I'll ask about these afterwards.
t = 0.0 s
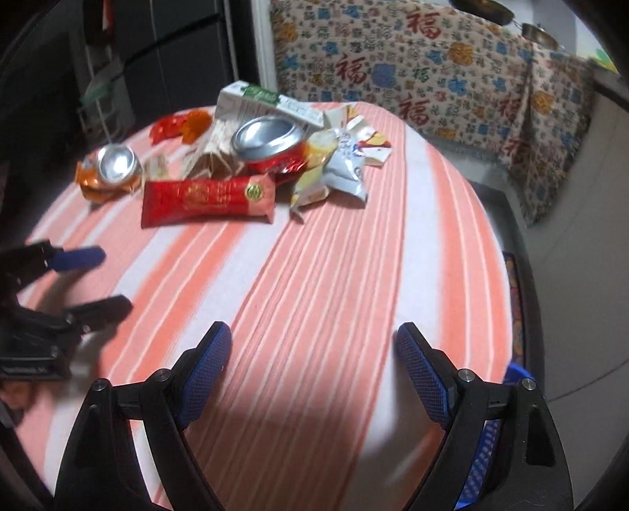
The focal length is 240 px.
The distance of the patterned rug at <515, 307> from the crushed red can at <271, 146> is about 85.9 centimeters.
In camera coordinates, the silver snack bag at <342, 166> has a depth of 16.3 centimeters.
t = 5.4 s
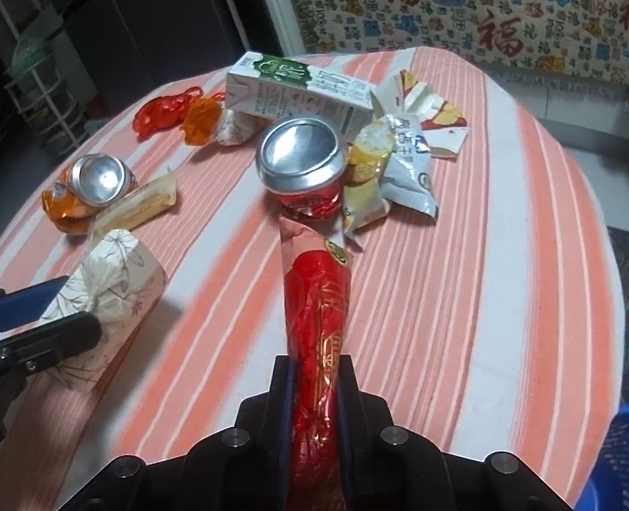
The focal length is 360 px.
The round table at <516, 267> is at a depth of 17.0 centimeters.
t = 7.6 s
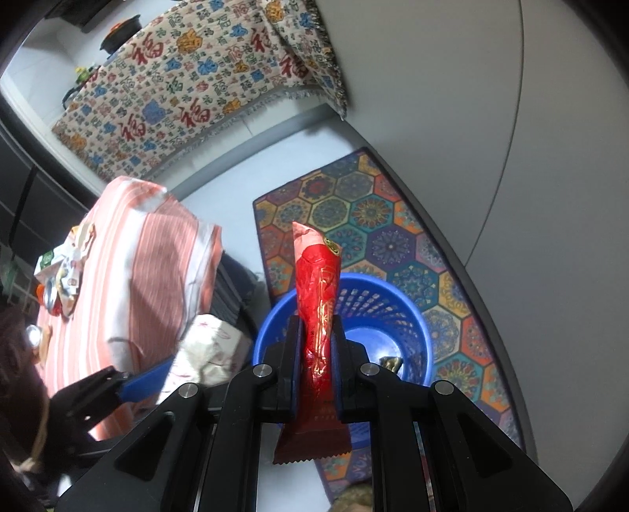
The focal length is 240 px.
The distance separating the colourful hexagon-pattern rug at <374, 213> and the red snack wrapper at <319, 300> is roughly 62.2 centimeters.
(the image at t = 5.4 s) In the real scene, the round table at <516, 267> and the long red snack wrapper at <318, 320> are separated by 12.5 centimeters, point to point.
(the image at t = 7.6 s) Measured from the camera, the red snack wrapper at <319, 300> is 10.9 centimeters away.
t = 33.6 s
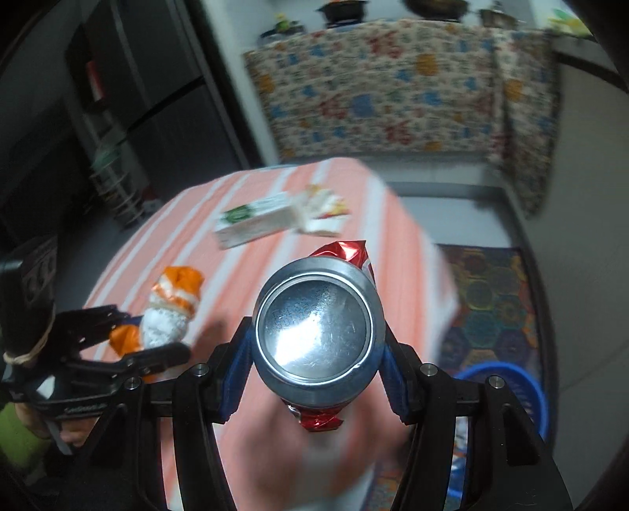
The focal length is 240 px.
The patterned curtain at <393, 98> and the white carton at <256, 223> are 74.2 centimeters apart.
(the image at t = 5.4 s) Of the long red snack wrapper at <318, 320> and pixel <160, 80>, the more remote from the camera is pixel <160, 80>.
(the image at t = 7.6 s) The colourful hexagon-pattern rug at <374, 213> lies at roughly 68.5 centimeters from the camera.
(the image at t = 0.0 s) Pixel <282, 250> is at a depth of 15.5 centimeters.
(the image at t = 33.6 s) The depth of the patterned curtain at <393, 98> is 69.5 centimeters.
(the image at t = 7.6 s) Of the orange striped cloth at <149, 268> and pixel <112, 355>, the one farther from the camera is the orange striped cloth at <149, 268>.
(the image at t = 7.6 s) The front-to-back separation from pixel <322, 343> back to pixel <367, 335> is 41.5 centimeters.
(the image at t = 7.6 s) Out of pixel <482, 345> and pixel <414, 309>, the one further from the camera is pixel <482, 345>.
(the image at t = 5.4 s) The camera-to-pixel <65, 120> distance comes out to 164.7 centimeters.
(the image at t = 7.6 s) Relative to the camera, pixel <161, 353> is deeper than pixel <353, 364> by 14.3 centimeters.
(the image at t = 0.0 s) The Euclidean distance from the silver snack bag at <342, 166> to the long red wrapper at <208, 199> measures 9.8 centimeters.
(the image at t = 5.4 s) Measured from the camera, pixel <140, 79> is 117.3 centimeters away.
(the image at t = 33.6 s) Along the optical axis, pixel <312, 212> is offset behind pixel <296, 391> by 24.5 centimeters.
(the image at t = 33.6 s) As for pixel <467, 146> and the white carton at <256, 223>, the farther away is pixel <467, 146>.
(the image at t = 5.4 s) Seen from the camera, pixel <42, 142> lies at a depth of 169.3 centimeters.
